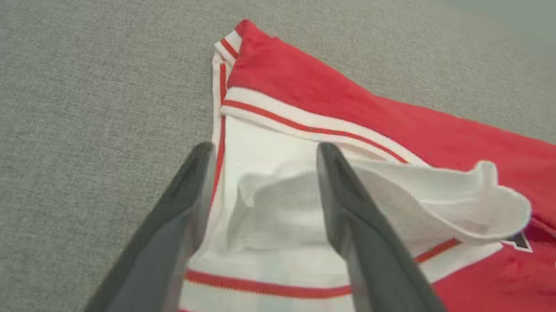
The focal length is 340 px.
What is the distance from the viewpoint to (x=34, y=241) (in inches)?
5.17

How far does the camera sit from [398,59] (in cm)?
27.7

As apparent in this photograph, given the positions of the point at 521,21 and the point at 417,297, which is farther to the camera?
the point at 521,21

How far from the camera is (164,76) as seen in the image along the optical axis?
19.3cm

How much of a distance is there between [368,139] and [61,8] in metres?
0.210

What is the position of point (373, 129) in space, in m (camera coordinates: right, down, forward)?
(0.057, -0.016, 0.205)

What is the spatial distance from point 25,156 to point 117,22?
107 mm

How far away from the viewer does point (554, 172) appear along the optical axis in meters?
0.225

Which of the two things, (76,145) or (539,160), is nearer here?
(76,145)

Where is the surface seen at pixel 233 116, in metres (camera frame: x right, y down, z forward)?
(-0.024, -0.022, 0.182)

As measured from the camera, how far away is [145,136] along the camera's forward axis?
16.9cm

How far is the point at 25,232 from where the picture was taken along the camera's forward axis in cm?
13.2

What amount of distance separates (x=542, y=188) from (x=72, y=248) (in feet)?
0.864

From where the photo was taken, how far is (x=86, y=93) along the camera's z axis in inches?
6.73

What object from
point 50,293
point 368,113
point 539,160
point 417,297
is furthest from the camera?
point 539,160

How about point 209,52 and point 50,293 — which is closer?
point 50,293

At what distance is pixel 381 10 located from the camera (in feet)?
1.076

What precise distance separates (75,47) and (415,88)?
23.5 cm

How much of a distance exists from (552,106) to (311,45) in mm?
234

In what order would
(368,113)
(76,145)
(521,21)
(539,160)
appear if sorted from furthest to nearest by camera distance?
(521,21)
(539,160)
(368,113)
(76,145)

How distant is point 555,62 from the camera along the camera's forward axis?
1.280ft

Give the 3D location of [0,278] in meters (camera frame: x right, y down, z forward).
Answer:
(-0.107, 0.048, 0.122)
